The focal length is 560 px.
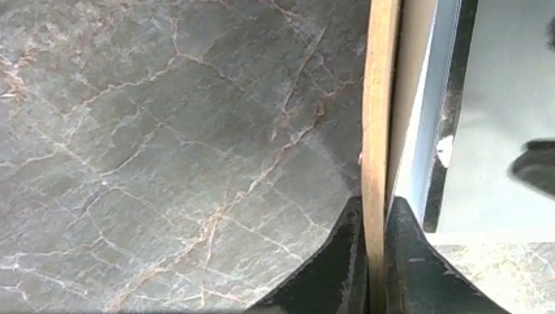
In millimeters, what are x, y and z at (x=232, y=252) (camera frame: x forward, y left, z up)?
(184, 13, -30)

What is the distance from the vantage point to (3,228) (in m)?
0.170

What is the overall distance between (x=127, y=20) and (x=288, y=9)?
4.1cm

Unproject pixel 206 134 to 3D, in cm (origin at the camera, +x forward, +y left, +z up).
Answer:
(16.7, 1.9, 0.6)

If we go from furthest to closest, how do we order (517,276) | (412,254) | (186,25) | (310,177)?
(517,276), (310,177), (186,25), (412,254)

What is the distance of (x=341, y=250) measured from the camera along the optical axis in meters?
0.104

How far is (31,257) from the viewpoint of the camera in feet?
0.575

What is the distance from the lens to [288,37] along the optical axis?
0.158m

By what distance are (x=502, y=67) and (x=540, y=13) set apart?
1.9 centimetres

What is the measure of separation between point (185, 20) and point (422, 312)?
106mm

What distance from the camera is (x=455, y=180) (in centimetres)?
17.0

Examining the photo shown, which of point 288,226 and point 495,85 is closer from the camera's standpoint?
point 495,85

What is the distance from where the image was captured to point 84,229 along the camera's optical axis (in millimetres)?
174

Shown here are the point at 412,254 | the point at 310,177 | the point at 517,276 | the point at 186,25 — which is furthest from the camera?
the point at 517,276

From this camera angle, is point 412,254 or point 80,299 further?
point 80,299

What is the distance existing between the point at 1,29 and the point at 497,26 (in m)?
0.127

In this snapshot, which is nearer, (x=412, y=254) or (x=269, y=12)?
(x=412, y=254)

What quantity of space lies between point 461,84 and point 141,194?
0.098 metres

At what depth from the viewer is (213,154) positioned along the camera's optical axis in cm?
16.9

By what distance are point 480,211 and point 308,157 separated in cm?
5.9

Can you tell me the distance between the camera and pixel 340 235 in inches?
4.49

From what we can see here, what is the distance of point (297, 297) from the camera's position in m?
0.085

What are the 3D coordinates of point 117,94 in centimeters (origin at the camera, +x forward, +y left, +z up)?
(15.9, 4.1, 1.7)
